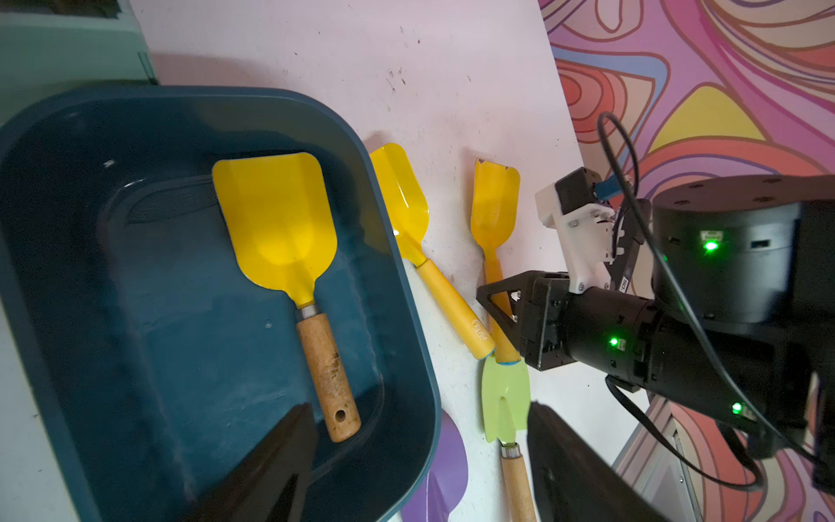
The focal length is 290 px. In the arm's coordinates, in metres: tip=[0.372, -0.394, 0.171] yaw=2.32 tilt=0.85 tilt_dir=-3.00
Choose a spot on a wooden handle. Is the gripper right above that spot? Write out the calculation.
Wooden handle: at (328, 373)
Where the gripper would land: (321, 368)
Offset right in the picture: about 0.004 m
Offset up in the picture: about -0.003 m
Picture right, in the arm's axes = (cos(yaw), sin(yaw)) = (cos(2.32), sin(2.32)) = (-0.681, 0.732)
Picture up, in the arm's axes = (-sin(yaw), cos(yaw)) = (-0.732, -0.681)
Move = offset right * picture right + offset up * picture up = 0.004 * (-0.681, 0.732) + (-0.003) * (-0.732, -0.681) = (-0.001, 0.005) m
New position = tip + move = (0.372, -0.394) + (-0.001, 0.005) = (0.371, -0.389) m
Distance to move = sqrt((-0.001)^2 + 0.005^2) = 0.005 m
Lined up (within 0.02 m)? 0.005 < 0.02, so yes
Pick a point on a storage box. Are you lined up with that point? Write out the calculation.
Storage box: at (135, 316)
Where the gripper would land: (321, 368)
Offset right in the picture: about -0.102 m
Offset up in the picture: about 0.032 m
Picture right, in the arm's axes = (cos(yaw), sin(yaw)) = (cos(2.32), sin(2.32)) = (-0.681, 0.732)
Picture up, in the arm's axes = (-sin(yaw), cos(yaw)) = (-0.732, -0.681)
Move = offset right * picture right + offset up * picture up = -0.102 * (-0.681, 0.732) + 0.032 * (-0.732, -0.681) = (0.046, -0.096) m
New position = tip + move = (0.372, -0.394) + (0.046, -0.096) = (0.418, -0.490) m
Distance to move = sqrt(0.046^2 + (-0.096)^2) = 0.106 m
Lined up (within 0.02 m)? 0.106 >= 0.02, so no
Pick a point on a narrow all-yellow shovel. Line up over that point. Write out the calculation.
Narrow all-yellow shovel: at (494, 203)
Where the gripper would land: (321, 368)
Offset right in the picture: about 0.177 m
Offset up in the picture: about 0.145 m
Picture right, in the arm's axes = (cos(yaw), sin(yaw)) = (cos(2.32), sin(2.32)) = (-0.681, 0.732)
Picture up, in the arm's axes = (-sin(yaw), cos(yaw)) = (-0.732, -0.681)
Move = offset right * picture right + offset up * picture up = 0.177 * (-0.681, 0.732) + 0.145 * (-0.732, -0.681) = (-0.227, 0.031) m
New position = tip + move = (0.372, -0.394) + (-0.227, 0.031) = (0.145, -0.363) m
Distance to move = sqrt((-0.227)^2 + 0.031^2) = 0.229 m
Lined up to begin with (within 0.02 m)? 0.229 >= 0.02, so no
